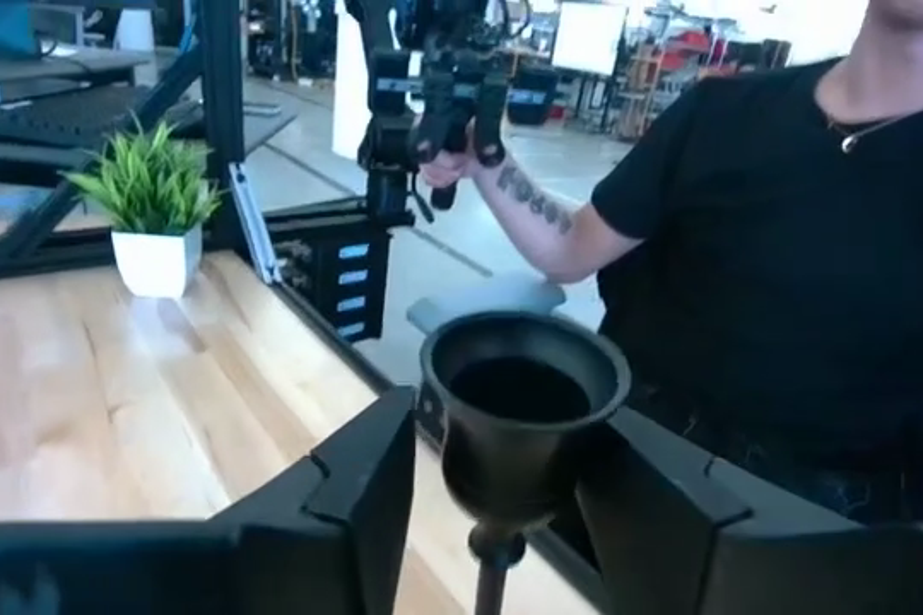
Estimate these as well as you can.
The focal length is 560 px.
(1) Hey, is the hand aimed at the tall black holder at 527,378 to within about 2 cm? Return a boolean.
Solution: True
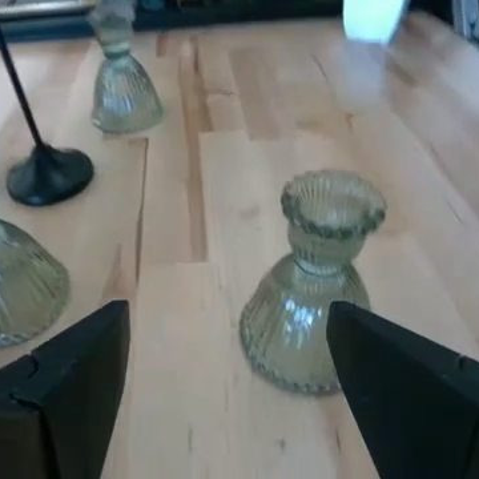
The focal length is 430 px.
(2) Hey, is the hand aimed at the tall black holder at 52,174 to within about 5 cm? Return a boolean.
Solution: False
